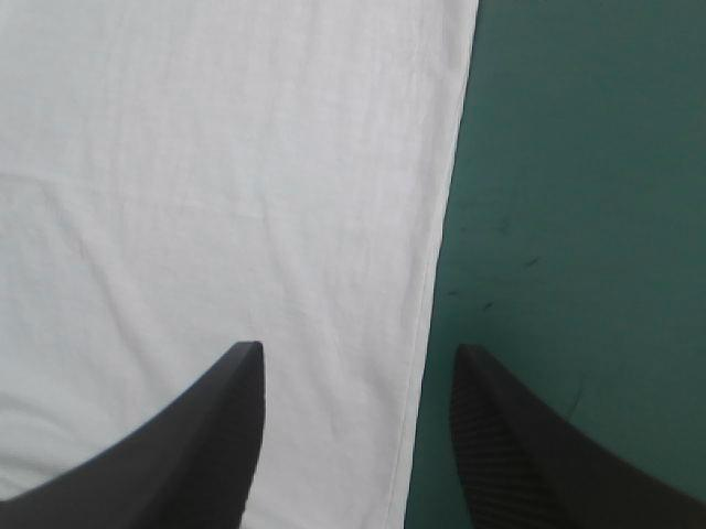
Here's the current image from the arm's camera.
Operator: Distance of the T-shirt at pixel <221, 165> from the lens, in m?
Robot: 0.329
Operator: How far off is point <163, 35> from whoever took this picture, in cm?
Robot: 35.1
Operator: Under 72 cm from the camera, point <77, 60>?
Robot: yes
